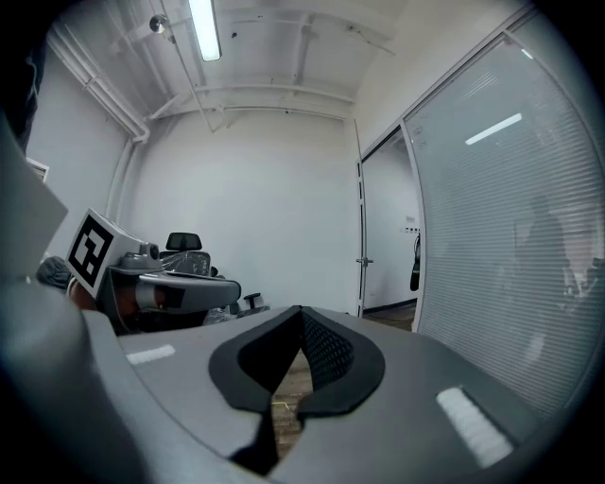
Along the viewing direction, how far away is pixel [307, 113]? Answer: It's roughly 195.0 centimetres from the lens.
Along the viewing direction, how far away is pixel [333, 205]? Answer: It's roughly 192.0 centimetres from the lens.
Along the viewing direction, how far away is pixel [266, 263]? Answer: It's roughly 175.6 centimetres from the lens.
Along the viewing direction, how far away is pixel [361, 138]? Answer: It's roughly 160.9 centimetres from the lens.
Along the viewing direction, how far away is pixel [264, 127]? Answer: It's roughly 181.7 centimetres from the lens.
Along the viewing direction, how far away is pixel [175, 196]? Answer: It's roughly 158.3 centimetres from the lens.
